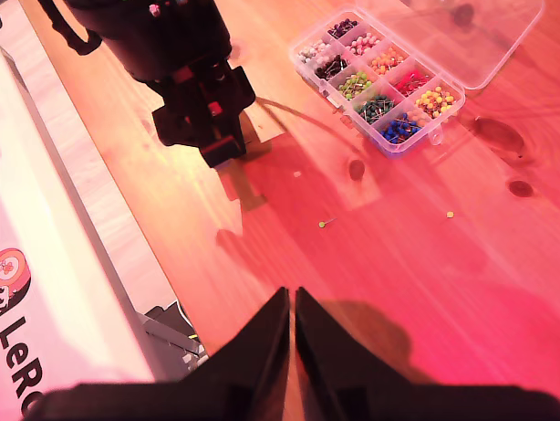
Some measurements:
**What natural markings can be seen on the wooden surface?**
The wood has dark, roundish knots in it.

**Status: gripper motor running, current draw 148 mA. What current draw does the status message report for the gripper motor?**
The reported current draw is 148 mA.

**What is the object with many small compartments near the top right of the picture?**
It is a clear plastic case holding pins sorted by color.

**The spot at pixel 540,296 nearer to the lens than the green-headed pin at 323,224?**
yes

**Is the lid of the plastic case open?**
Yes, it is open.

